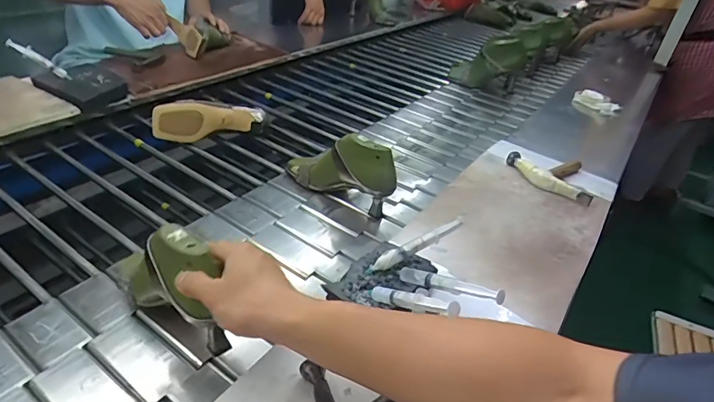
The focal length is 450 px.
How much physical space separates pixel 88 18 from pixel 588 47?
6.363 feet

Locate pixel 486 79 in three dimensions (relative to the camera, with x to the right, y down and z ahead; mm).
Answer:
(400, -376, 1405)

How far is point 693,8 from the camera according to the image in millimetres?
1699

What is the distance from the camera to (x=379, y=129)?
1116 mm

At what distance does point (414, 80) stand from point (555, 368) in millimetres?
1253

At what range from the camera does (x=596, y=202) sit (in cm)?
81.3

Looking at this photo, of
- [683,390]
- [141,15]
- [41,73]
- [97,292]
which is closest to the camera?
[683,390]

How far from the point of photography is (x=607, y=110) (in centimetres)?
125.1

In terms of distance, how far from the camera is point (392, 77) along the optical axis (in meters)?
1.48

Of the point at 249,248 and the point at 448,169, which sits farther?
the point at 448,169

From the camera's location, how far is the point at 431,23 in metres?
2.28

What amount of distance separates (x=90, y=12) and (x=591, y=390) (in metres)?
1.54

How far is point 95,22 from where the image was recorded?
1349 mm

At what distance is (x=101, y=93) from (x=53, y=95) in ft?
0.30

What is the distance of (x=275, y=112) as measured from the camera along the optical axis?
113.4 centimetres

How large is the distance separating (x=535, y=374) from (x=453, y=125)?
0.91 meters

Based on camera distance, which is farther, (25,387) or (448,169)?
(448,169)

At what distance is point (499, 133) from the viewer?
119.0 centimetres

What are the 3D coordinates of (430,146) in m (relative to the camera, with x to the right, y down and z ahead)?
(0.171, -0.127, 1.060)

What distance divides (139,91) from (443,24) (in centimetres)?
168.2

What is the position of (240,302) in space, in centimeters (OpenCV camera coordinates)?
(-10.3, 8.9, 40.1)

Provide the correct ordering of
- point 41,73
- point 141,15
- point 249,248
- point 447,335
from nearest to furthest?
point 447,335 < point 249,248 < point 41,73 < point 141,15
